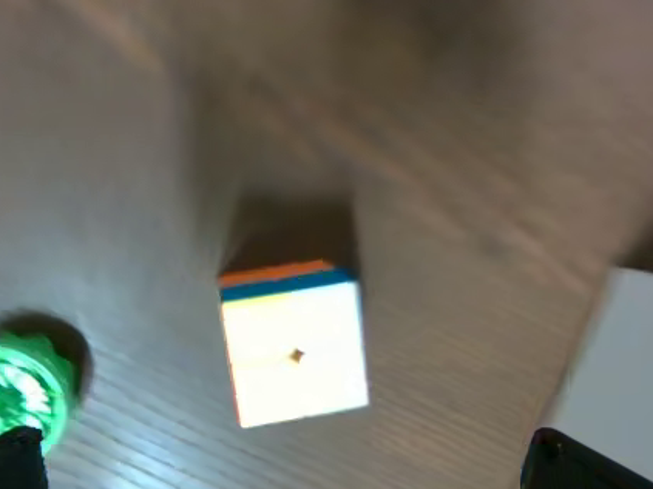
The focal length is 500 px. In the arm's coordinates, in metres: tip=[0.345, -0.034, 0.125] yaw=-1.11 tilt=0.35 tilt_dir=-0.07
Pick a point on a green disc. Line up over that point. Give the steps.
Green disc: at (0, 387)
Going straight down, the gripper lands at: (230, 335)
Error right in the image ~ -0.087 m
Error up in the image ~ -0.025 m
Image right, in the arm's axes = (cos(yaw), sin(yaw)) = (cos(-1.11), sin(-1.11)) = (0.445, -0.896)
Image up, in the arm's axes = (-sin(yaw), cos(yaw)) = (0.896, 0.445)
Move = error right * image right + error up * image up = -0.087 * (0.445, -0.896) + (-0.025) * (0.896, 0.445) = (-0.061, 0.067) m
Goal = tip + move = (0.345, -0.034) + (-0.061, 0.067) = (0.284, 0.033) m
Length of the move = sqrt((-0.061)**2 + 0.067**2) = 0.091 m
Lined up to begin with (within 0.02 m)? 0.091 >= 0.02, so no
